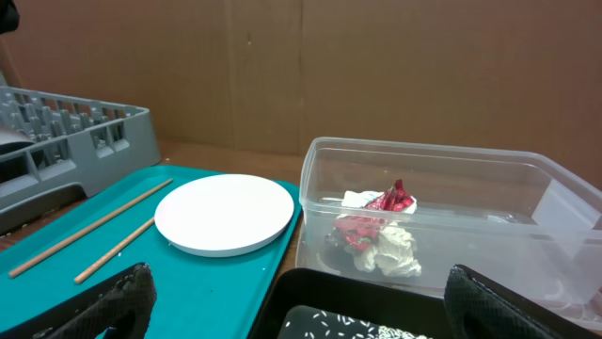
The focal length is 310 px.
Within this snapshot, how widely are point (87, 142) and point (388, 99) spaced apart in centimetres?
50.5

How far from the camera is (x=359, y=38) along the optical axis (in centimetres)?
52.5

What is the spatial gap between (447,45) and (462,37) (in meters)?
0.02

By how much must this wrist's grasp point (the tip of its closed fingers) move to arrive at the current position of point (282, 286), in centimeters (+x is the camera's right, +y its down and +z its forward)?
(-1.4, 7.7, 19.1)

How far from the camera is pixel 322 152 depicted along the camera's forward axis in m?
0.43

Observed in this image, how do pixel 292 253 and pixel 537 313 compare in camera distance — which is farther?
pixel 292 253

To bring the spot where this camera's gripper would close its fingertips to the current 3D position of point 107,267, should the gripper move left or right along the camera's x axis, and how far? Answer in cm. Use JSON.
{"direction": "left", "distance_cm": 21.2}

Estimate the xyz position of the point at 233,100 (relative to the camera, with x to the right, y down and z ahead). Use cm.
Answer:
(-13.4, -14.0, 63.3)

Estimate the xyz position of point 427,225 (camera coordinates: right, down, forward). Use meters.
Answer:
(0.117, 0.052, 0.274)

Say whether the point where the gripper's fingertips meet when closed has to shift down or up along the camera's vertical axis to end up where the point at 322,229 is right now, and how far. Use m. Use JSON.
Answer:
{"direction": "down", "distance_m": 0.026}

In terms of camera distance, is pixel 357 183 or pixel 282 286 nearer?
pixel 282 286

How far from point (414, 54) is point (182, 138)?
0.52 meters

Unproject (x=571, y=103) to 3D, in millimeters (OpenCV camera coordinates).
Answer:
(442, -105, 489)

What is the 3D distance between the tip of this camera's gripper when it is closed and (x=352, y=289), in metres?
0.21

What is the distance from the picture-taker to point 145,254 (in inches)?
14.17

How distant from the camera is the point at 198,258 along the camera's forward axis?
35.6 centimetres

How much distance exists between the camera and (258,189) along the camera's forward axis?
0.48m

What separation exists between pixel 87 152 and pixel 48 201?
8.6 centimetres

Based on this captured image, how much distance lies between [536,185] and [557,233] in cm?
16.7

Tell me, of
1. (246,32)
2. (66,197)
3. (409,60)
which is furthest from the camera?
(246,32)

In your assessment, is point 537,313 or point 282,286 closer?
point 537,313

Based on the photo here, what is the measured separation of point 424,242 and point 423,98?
335mm

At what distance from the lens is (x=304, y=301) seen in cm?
30.0

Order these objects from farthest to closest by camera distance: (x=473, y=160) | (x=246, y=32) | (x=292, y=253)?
(x=246, y=32) → (x=473, y=160) → (x=292, y=253)

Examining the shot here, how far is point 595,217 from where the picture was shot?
1.022 feet

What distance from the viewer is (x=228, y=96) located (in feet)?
2.08

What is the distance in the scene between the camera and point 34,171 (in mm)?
406
